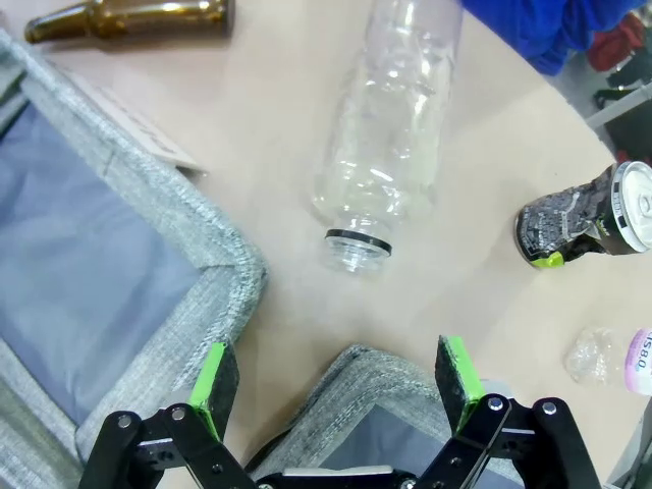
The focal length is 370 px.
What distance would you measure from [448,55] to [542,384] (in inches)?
11.17

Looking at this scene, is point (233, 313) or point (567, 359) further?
point (567, 359)

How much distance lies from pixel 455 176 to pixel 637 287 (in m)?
0.266

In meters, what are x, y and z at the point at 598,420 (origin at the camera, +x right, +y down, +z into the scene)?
(0.285, 0.177, 0.284)

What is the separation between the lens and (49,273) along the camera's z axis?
22.1 centimetres

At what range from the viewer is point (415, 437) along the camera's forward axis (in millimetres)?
246

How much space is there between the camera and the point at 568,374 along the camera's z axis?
28.2 centimetres

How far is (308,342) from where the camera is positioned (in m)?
0.249

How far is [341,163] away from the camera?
0.202 m

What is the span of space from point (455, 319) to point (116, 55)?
1.163ft

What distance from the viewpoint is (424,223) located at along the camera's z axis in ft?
0.893

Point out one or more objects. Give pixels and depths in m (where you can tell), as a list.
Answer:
- clear plastic bottle (387,143)
- black-and-silver can (591,226): 0.198 m

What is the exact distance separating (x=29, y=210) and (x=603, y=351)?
53.7cm

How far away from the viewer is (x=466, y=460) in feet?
0.237

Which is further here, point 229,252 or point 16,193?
point 16,193

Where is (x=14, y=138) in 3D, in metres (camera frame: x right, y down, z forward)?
(-0.267, -0.097, 0.224)

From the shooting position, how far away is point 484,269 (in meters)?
0.277

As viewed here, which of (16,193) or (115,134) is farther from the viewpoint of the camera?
(16,193)
